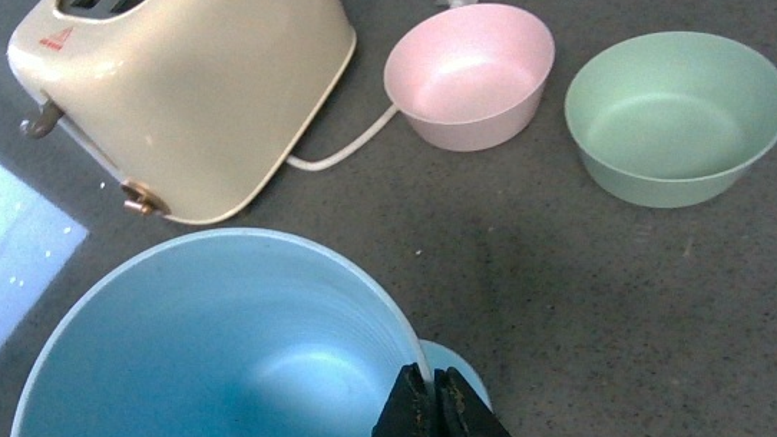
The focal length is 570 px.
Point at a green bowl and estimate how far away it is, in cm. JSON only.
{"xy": [677, 116], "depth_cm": 37.1}
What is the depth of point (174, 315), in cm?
13.4
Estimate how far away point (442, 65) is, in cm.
43.9
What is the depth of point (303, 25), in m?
0.407
